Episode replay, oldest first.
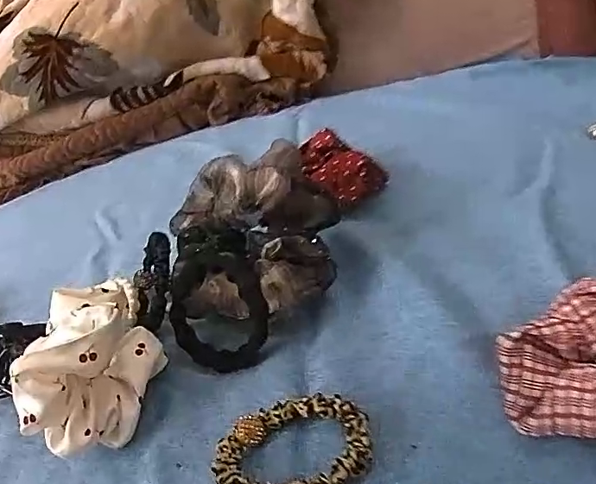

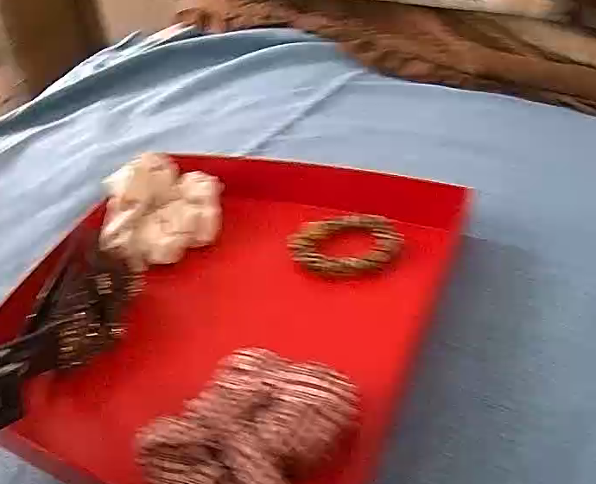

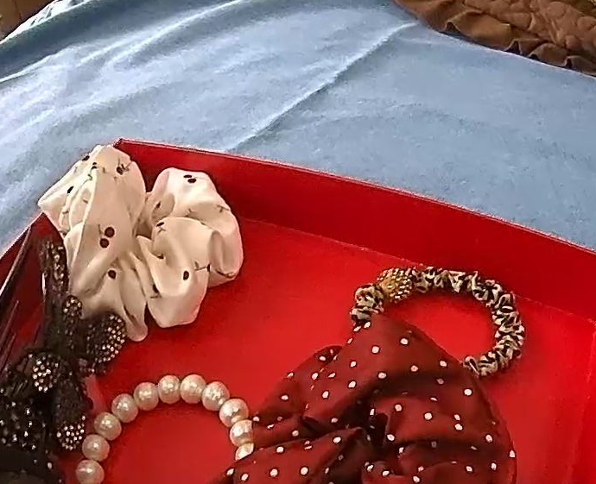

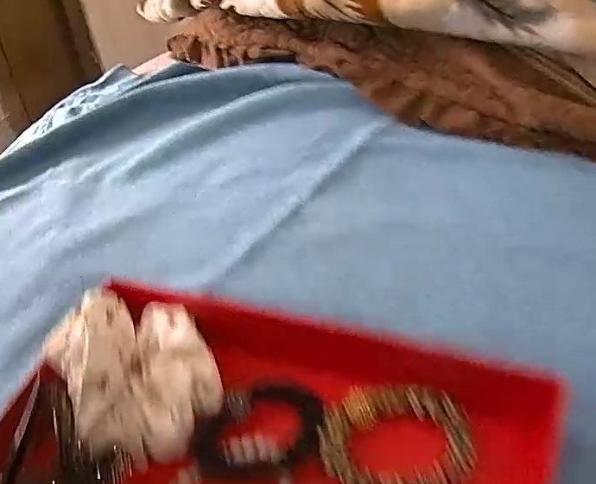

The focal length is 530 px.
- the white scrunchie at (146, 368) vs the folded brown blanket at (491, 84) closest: the white scrunchie
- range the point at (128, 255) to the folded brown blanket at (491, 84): 307 millimeters
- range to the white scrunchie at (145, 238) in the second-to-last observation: 195 millimeters
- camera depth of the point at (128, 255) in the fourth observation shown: 357 millimeters
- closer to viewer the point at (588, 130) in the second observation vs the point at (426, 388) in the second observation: the point at (426, 388) in the second observation
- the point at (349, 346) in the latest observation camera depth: 221 millimeters
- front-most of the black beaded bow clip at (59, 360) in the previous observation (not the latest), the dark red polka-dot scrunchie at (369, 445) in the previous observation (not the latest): the dark red polka-dot scrunchie
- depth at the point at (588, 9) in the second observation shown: 406 millimeters
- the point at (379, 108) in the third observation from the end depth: 493 millimeters
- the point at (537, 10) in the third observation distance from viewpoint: 373 millimeters
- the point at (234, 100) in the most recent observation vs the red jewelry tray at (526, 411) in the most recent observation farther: the point at (234, 100) in the most recent observation
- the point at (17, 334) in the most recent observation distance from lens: 314 millimeters
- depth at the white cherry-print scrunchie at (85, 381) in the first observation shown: 214 millimeters
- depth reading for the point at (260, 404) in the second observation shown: 204 millimeters
